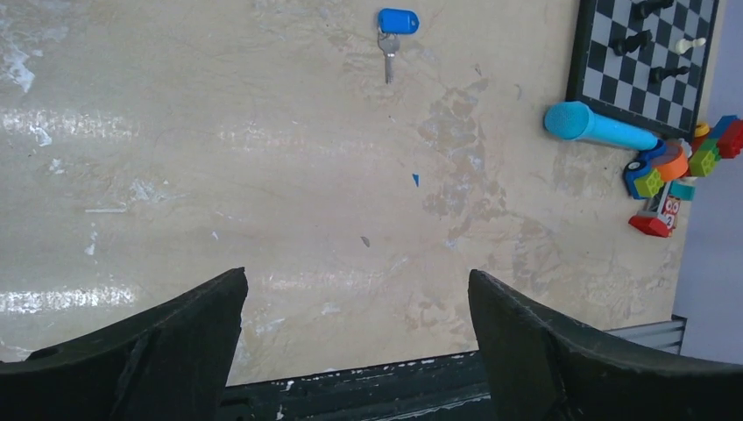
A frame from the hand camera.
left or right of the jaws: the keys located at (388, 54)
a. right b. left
a
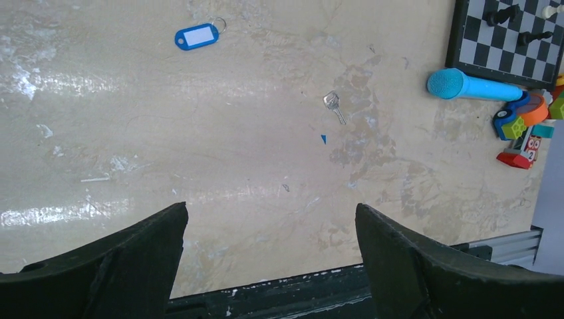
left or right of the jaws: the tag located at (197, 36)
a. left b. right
a
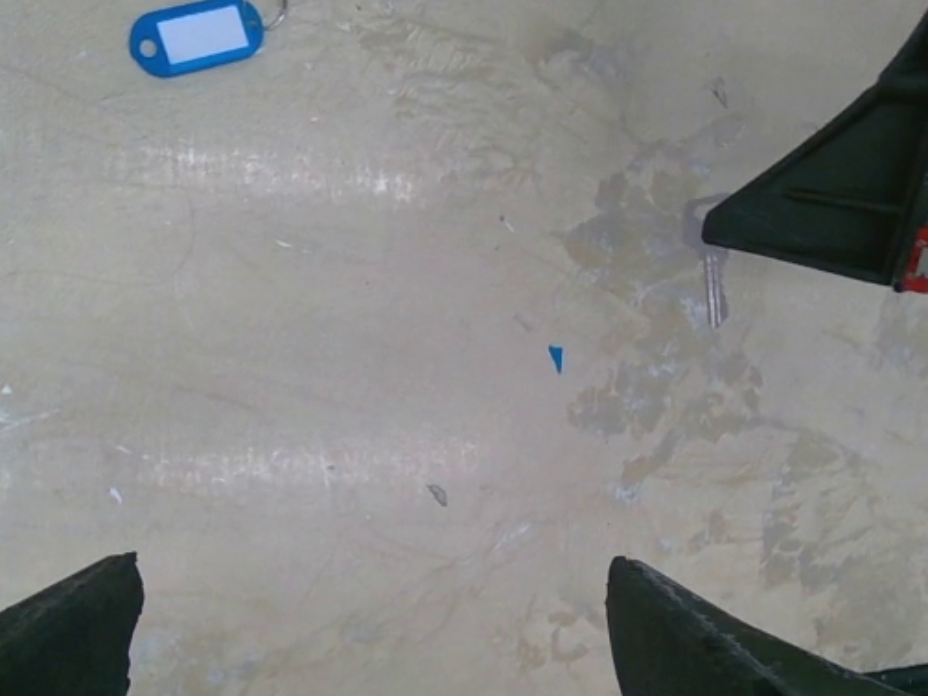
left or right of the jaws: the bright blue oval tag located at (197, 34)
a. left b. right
a
